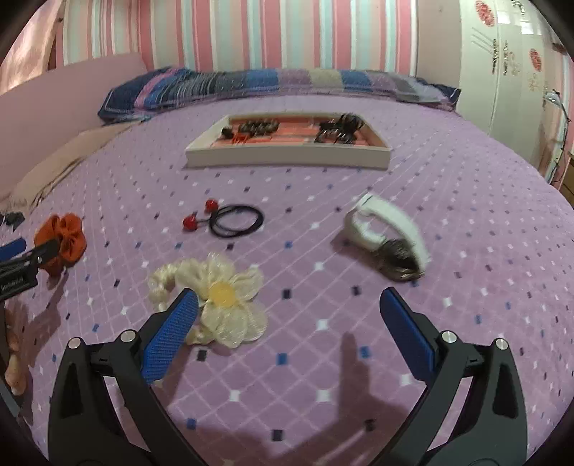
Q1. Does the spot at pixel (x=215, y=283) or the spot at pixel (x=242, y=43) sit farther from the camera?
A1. the spot at pixel (x=242, y=43)

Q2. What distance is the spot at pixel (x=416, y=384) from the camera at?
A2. 3.9 inches

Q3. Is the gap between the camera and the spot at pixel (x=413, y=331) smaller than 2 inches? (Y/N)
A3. N

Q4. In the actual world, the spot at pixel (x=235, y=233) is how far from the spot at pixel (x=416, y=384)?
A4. 7.9 inches

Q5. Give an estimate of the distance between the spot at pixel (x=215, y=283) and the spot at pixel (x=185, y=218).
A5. 4.2 inches

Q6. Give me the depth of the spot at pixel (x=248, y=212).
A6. 9.4 inches

